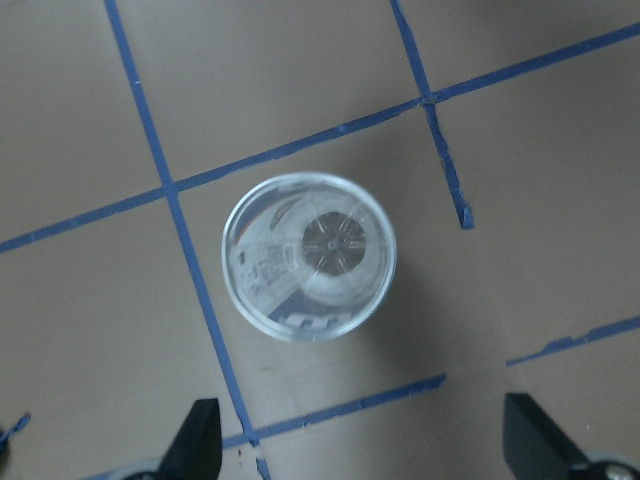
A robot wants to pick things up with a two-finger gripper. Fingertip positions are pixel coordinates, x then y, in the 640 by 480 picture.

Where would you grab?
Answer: [[247, 340], [321, 262]]

